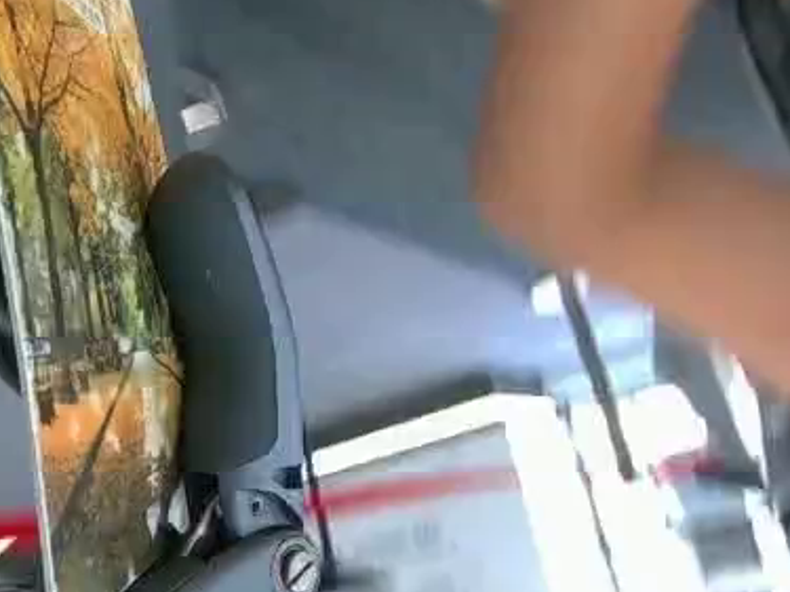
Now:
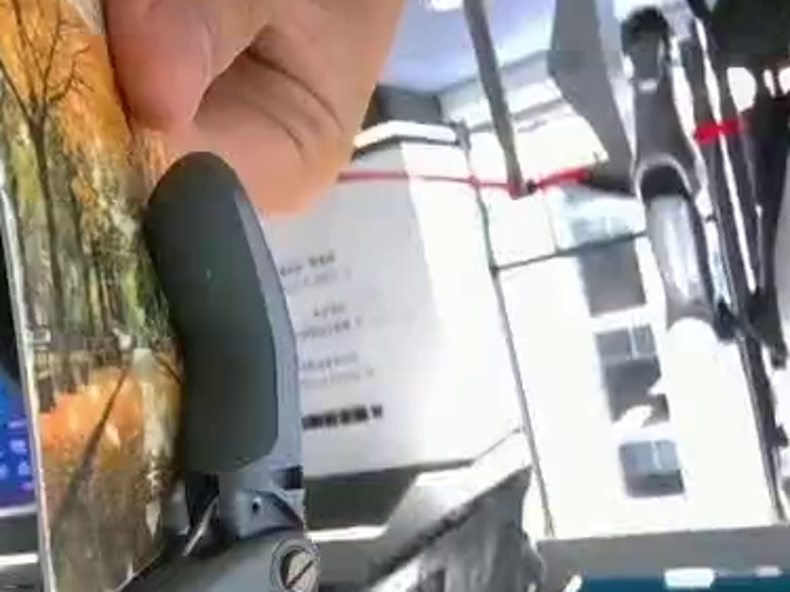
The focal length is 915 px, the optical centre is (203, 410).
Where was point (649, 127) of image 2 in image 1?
[781, 461]
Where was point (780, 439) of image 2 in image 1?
out of view
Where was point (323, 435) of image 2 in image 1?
out of view
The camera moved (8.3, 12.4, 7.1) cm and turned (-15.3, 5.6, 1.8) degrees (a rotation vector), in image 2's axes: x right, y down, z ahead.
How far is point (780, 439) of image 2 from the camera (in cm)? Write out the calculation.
Same point in image 1: out of view, so can't triangulate
Depth by eye ~ 159.7 cm
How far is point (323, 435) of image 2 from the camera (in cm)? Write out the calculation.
Same point in image 1: out of view, so can't triangulate
Depth by eye ~ 579.1 cm
